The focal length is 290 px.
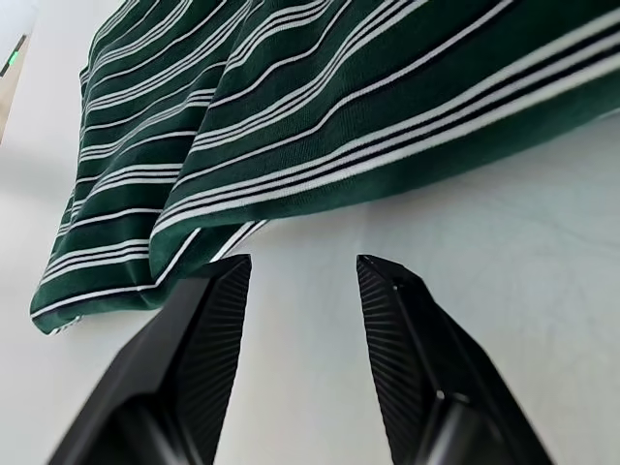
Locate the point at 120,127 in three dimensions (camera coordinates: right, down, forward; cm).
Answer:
(-14.1, -8.9, 21.5)

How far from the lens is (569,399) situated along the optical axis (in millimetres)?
91

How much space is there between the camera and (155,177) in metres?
0.166

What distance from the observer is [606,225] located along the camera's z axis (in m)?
0.098

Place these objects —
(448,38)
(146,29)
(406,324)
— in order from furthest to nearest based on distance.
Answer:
1. (146,29)
2. (448,38)
3. (406,324)

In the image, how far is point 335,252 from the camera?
13.2 centimetres

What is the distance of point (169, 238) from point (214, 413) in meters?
0.093

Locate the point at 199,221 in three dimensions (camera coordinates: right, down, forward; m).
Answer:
(-0.050, -0.012, 0.128)

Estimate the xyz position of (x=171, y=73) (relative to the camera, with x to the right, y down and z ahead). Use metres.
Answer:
(-0.098, -0.122, 0.204)

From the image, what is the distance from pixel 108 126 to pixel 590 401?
0.307 meters

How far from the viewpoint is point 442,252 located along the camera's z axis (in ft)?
0.373

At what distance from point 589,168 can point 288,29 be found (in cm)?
13.8

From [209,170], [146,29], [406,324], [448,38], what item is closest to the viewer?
[406,324]

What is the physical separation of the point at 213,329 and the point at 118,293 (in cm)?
12.2

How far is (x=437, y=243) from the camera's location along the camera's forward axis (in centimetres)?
11.5

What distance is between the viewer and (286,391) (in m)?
0.123

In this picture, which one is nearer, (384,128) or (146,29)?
(384,128)

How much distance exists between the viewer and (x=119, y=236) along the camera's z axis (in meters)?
0.161

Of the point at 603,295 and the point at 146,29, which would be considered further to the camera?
the point at 146,29

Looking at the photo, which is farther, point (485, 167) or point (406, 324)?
point (485, 167)

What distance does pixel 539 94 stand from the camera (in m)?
0.084
